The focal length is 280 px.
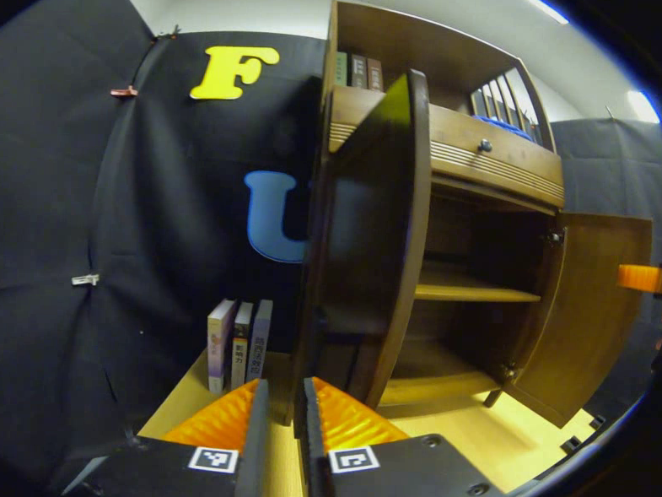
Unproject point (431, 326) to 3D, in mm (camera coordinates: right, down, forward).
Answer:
(120, 101, 290)

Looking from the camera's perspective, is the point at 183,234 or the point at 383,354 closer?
the point at 383,354

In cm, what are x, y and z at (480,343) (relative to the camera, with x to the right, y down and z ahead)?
(16.3, 11.1, 23.9)

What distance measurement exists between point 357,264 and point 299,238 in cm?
18.5

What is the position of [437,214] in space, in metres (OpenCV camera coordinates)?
(0.116, -0.041, 0.276)

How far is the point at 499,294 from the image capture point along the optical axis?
0.172 metres

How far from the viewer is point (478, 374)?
0.208 m

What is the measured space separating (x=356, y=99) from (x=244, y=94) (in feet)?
0.680

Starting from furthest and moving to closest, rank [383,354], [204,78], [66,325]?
[204,78], [66,325], [383,354]

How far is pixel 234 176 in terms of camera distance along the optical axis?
0.273m

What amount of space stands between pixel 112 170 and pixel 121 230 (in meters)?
0.083

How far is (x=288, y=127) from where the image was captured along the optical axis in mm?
280

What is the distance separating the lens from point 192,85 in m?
0.250

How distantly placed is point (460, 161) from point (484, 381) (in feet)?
0.696

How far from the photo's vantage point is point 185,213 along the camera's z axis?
26.4cm

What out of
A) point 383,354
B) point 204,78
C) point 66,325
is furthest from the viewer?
point 204,78

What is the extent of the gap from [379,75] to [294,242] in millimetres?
224

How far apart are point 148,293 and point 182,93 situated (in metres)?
0.288

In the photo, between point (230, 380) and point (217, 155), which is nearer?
point (230, 380)

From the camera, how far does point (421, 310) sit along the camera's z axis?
0.938 ft

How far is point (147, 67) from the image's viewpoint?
0.727ft

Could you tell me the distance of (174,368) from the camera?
0.285 meters
